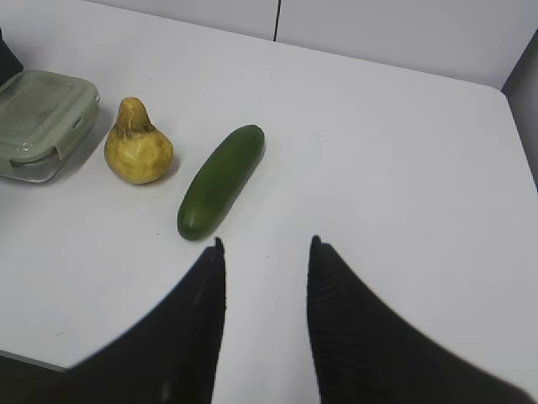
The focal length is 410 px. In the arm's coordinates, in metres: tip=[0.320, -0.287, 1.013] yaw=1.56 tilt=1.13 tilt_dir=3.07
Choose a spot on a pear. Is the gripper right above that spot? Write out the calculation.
Pear: at (138, 145)
Spot straight below the gripper: below the picture
Offset right in the picture: about -0.100 m
Offset up in the picture: about 0.251 m
Picture right, in the arm's axes = (cos(yaw), sin(yaw)) = (cos(1.56), sin(1.56)) = (0.011, 1.000)
Picture up, in the arm's axes = (-sin(yaw), cos(yaw)) = (-1.000, 0.011)
Move = offset right * picture right + offset up * picture up = -0.100 * (0.011, 1.000) + 0.251 * (-1.000, 0.011) = (-0.252, -0.097) m
New position = tip + move = (0.320, -0.287) + (-0.252, -0.097) = (0.068, -0.384) m
Length of the move = sqrt((-0.252)^2 + (-0.097)^2) = 0.270 m
Lined up (within 0.02 m)? 0.270 >= 0.02, so no
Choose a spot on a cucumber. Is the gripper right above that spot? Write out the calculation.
Cucumber: at (221, 180)
Spot straight below the gripper: below the picture
Offset right in the picture: about -0.012 m
Offset up in the picture: about 0.226 m
Picture right, in the arm's axes = (cos(yaw), sin(yaw)) = (cos(1.56), sin(1.56)) = (0.011, 1.000)
Picture up, in the arm's axes = (-sin(yaw), cos(yaw)) = (-1.000, 0.011)
Move = offset right * picture right + offset up * picture up = -0.012 * (0.011, 1.000) + 0.226 * (-1.000, 0.011) = (-0.226, -0.010) m
New position = tip + move = (0.320, -0.287) + (-0.226, -0.010) = (0.094, -0.297) m
Length of the move = sqrt((-0.226)^2 + (-0.010)^2) = 0.226 m
Lined up (within 0.02 m)? 0.226 >= 0.02, so no
